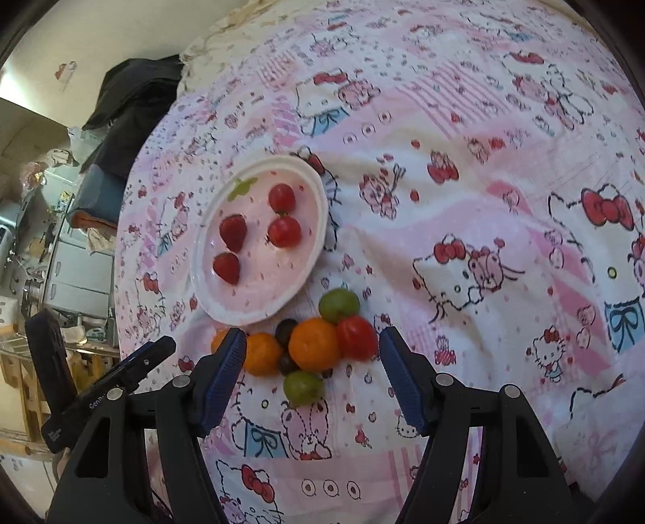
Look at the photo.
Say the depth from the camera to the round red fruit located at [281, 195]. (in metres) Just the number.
0.255
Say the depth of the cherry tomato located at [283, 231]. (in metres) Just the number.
0.242
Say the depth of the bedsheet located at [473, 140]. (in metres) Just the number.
0.154
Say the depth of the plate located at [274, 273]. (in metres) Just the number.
0.263
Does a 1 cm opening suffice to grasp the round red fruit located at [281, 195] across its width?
No.
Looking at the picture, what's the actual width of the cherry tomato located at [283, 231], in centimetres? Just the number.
3.3
